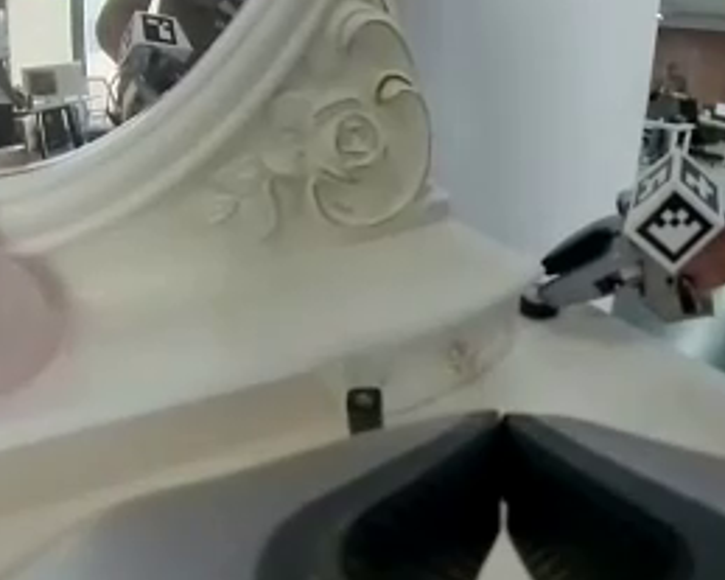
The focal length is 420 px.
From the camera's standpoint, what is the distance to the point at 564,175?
0.574m

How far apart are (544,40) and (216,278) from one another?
1.522 feet

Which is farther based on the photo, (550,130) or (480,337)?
(550,130)

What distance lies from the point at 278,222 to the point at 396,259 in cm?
10.0

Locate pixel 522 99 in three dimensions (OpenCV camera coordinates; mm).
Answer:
(193, -239, 466)

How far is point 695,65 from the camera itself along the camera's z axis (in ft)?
11.311

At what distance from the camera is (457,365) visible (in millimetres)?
330

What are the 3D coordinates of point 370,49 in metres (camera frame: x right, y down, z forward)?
(-0.002, -0.189, 0.306)

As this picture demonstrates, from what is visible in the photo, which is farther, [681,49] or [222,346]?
[681,49]

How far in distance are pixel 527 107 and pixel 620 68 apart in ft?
0.858

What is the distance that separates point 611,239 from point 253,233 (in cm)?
34.1

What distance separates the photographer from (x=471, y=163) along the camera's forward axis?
476mm

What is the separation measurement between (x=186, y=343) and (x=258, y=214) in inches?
4.35

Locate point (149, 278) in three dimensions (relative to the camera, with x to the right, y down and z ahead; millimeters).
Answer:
(-159, -5, 321)

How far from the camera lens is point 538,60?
1.478 ft

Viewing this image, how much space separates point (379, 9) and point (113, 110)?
8.33 inches

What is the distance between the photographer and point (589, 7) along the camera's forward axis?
0.454 m

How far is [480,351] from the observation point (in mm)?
347

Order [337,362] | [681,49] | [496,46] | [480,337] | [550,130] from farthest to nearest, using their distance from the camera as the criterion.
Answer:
[681,49], [550,130], [496,46], [480,337], [337,362]

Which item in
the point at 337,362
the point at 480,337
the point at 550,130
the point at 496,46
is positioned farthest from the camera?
the point at 550,130

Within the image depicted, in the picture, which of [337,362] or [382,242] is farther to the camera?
[382,242]

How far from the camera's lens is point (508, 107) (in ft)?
1.512

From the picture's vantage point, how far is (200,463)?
0.295 metres
